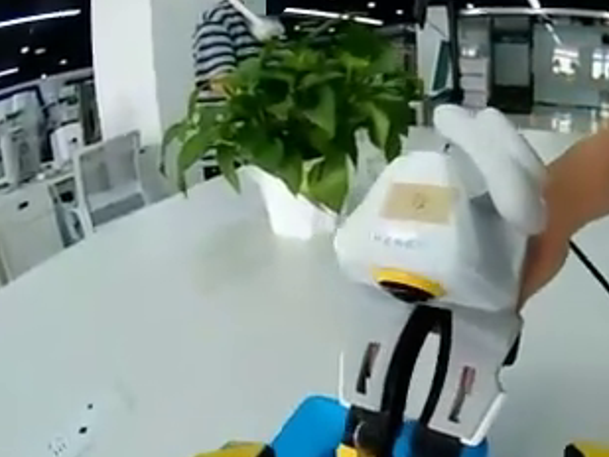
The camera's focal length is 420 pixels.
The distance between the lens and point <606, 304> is 35.6 centimeters.
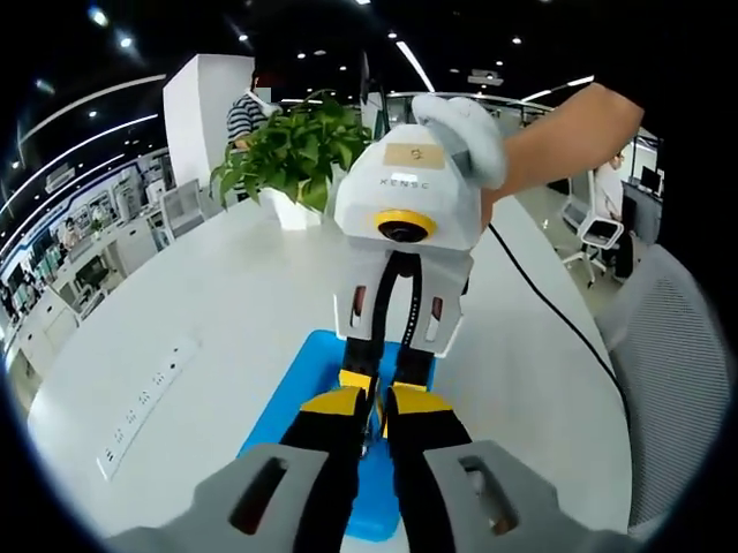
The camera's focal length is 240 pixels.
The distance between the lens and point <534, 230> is 51.2 centimeters.
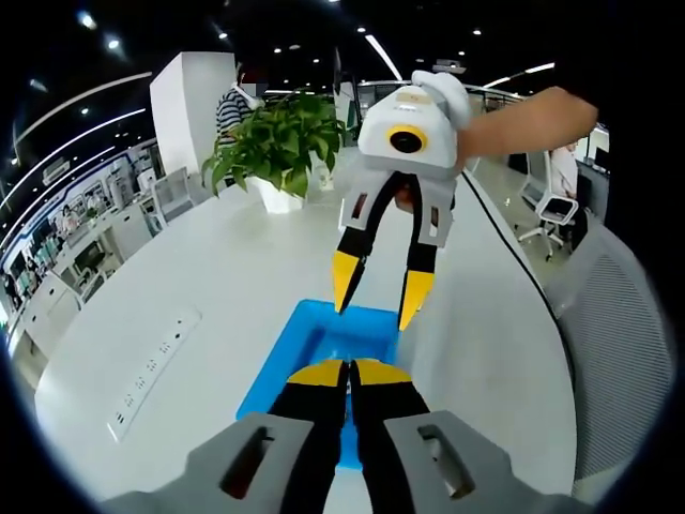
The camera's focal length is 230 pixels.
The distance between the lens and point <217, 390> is 21.5 centimeters.
